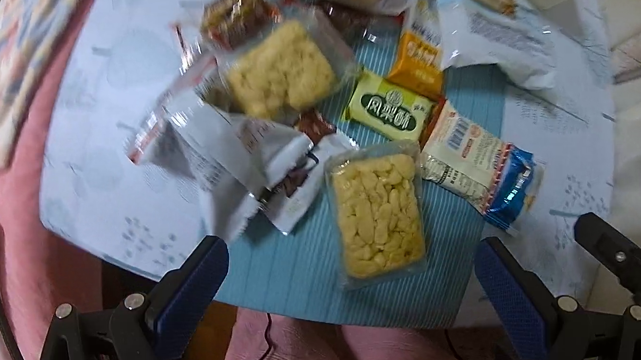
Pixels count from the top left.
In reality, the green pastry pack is 1.6 inches wide.
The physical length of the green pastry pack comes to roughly 2.4 inches.
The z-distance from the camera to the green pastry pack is 8.8 inches.
